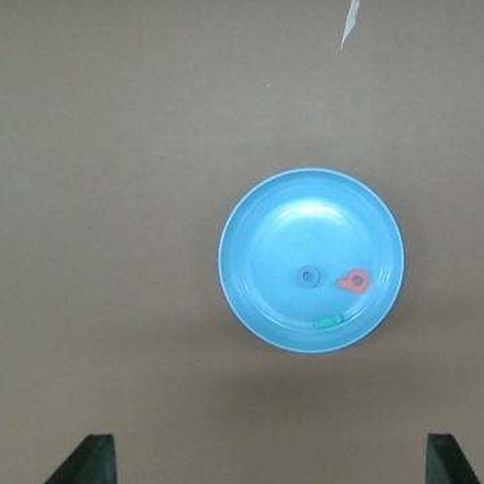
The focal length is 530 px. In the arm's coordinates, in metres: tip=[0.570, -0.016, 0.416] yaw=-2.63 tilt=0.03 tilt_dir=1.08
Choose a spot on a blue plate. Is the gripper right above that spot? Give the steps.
Blue plate: at (312, 250)
Where the gripper would land: (307, 262)
Error right in the picture ~ 0.005 m
Error up in the picture ~ 0.013 m
Picture right, in the arm's axes = (cos(yaw), sin(yaw)) = (cos(-2.63), sin(-2.63)) = (-0.872, -0.490)
Picture up, in the arm's axes = (-sin(yaw), cos(yaw)) = (0.490, -0.872)
Move = error right * picture right + error up * picture up = 0.005 * (-0.872, -0.490) + 0.013 * (0.490, -0.872) = (0.002, -0.014) m
Goal = tip + move = (0.570, -0.016) + (0.002, -0.014) = (0.572, -0.030) m
Distance to move = sqrt(0.002**2 + (-0.014)**2) = 0.014 m
Lined up (within 0.02 m)? 0.014 < 0.02, so yes
